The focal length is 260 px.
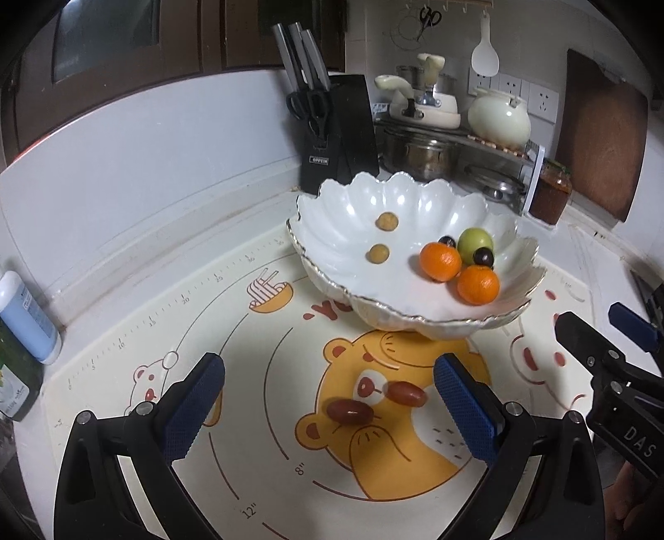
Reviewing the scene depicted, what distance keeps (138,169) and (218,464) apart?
362 mm

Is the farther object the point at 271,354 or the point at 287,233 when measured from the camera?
the point at 287,233

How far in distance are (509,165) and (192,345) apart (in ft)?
2.589

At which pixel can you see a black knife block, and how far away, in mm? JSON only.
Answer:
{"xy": [338, 133], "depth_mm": 371}

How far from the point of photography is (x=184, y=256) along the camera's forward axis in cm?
32.6

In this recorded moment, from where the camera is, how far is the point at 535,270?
194 mm

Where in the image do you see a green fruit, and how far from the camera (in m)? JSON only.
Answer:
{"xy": [476, 244], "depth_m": 0.262}

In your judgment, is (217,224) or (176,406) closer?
(176,406)

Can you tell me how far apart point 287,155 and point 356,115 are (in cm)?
15.9

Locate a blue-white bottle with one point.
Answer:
[24,319]

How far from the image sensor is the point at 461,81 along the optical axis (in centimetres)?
45.7

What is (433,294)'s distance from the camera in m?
0.253

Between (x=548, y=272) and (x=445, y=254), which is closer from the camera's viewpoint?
(x=445, y=254)

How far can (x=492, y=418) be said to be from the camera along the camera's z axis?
61 millimetres

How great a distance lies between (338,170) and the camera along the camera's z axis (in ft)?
1.343

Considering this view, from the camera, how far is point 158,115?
0.235 metres

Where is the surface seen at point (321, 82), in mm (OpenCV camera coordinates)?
(-12, -303, 301)

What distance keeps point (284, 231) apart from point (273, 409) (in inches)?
10.08

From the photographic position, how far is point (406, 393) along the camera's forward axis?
16.8 centimetres

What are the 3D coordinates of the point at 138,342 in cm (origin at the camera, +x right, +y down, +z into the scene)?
(-20.6, 6.5, 21.5)

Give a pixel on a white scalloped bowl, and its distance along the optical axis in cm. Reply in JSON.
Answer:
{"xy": [324, 232], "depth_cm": 30.4}
